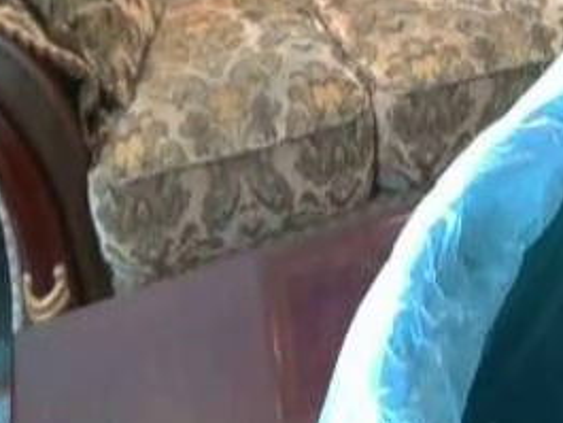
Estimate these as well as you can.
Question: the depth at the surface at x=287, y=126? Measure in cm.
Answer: 127.1cm

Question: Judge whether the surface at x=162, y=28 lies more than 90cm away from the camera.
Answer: Yes

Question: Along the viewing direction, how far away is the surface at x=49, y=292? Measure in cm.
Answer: 128.3cm

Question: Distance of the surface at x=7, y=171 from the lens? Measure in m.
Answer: 1.201m

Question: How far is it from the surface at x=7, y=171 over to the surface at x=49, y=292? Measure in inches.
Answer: 7.2in

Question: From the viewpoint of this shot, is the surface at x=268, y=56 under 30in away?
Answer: No

